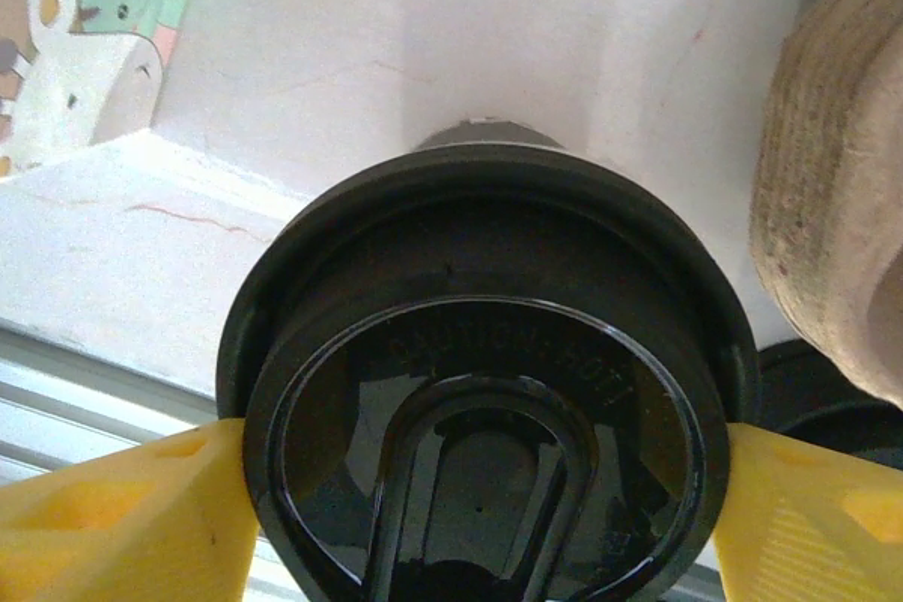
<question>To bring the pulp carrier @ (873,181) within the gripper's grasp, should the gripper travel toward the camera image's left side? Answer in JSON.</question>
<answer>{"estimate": "no"}</answer>
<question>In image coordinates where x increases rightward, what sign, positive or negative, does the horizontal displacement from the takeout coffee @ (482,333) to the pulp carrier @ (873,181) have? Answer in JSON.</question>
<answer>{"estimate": "positive"}</answer>
